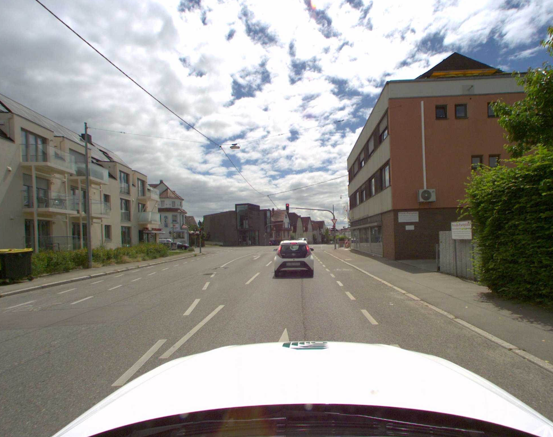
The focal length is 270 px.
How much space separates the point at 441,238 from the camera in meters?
10.2

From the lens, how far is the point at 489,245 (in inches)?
235

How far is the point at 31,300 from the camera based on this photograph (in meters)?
8.65

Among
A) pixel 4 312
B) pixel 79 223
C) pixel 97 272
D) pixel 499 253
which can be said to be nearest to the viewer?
pixel 499 253

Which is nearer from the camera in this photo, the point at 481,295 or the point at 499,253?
the point at 499,253

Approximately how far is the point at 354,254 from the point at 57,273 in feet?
64.9

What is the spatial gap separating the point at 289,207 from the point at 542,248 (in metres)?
32.6

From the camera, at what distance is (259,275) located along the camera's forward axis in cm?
1161

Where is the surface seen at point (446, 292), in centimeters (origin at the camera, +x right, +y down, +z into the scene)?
(455, 193, 679)

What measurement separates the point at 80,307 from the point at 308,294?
576 cm

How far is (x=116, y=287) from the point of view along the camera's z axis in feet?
33.8

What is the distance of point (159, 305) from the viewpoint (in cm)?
675

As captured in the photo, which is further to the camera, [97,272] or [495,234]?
[97,272]

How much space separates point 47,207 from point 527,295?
2555 centimetres

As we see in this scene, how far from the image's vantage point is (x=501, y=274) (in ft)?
18.5

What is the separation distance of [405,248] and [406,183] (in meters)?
3.75

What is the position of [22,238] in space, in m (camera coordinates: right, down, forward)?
(-15.08, 1.23, 17.95)

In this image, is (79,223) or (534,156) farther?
(79,223)

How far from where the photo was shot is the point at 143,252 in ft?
76.3

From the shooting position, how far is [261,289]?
8.45 metres

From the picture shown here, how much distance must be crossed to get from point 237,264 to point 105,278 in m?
6.47

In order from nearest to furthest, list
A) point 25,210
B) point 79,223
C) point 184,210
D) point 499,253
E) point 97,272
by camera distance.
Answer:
1. point 499,253
2. point 97,272
3. point 25,210
4. point 79,223
5. point 184,210

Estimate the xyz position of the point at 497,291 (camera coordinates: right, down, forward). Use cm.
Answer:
(528, 170, 598)
